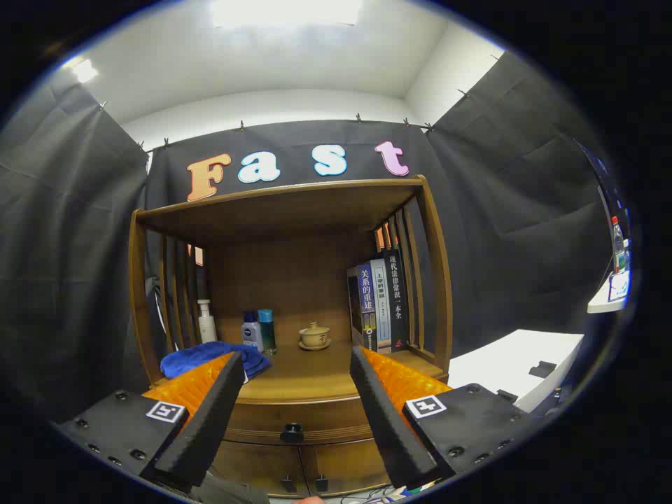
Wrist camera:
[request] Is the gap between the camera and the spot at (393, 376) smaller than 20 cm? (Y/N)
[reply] Y
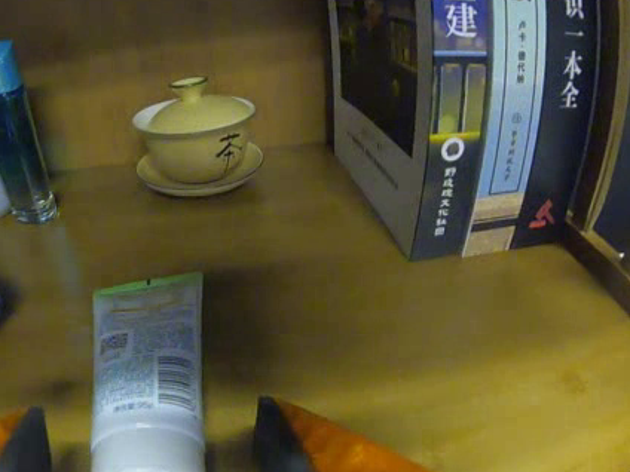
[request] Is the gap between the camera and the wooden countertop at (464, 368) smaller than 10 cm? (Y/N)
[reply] N
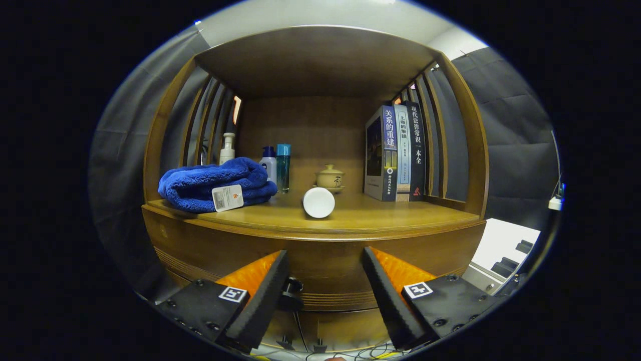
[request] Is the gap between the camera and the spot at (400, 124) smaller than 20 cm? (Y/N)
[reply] N
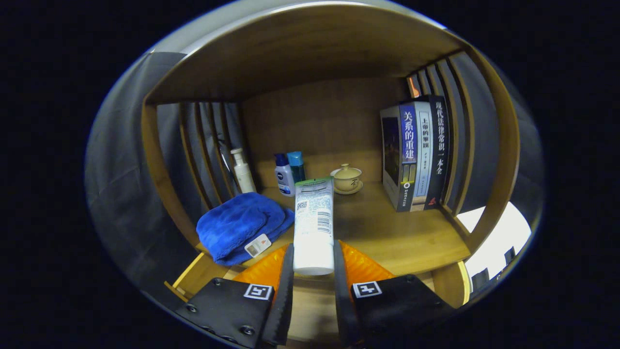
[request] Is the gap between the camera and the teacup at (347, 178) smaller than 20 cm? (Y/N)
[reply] N
